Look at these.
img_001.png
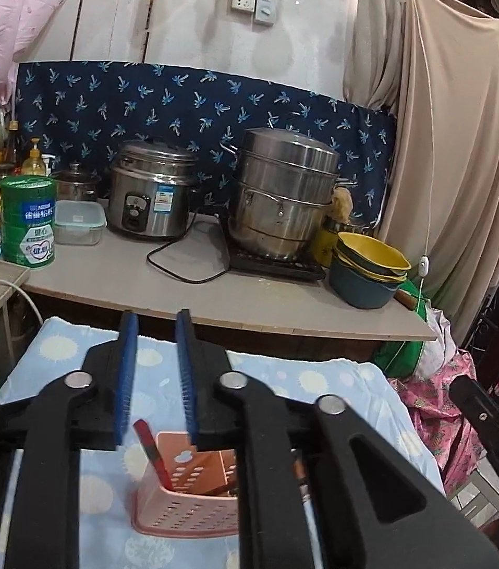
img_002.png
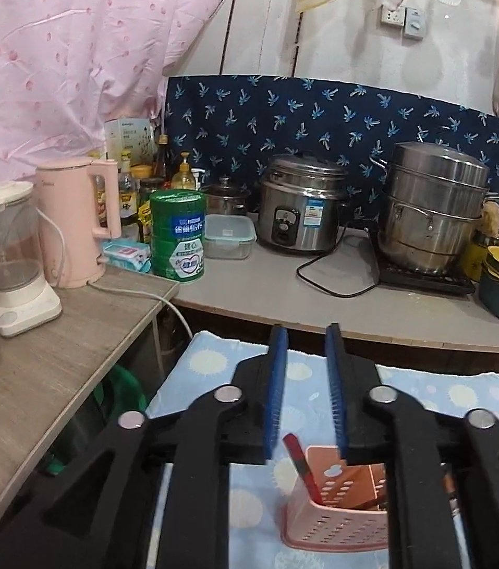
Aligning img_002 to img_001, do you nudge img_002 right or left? Left
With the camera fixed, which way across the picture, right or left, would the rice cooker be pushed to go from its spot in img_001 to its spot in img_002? Right
